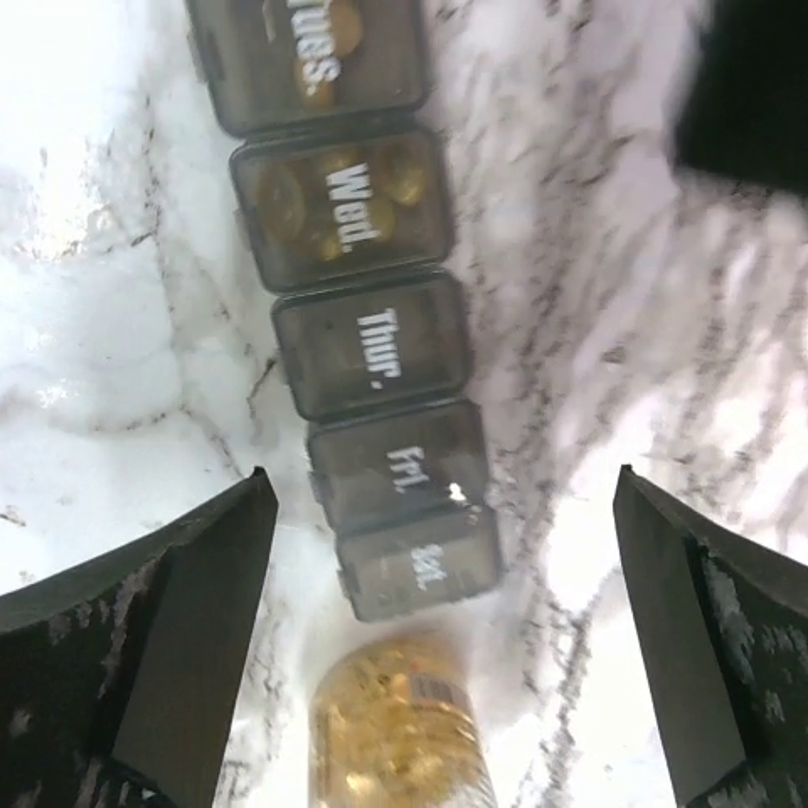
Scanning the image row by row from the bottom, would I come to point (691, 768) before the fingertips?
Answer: yes
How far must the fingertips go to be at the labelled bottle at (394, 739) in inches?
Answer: 2.8 inches
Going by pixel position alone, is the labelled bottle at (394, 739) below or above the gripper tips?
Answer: below
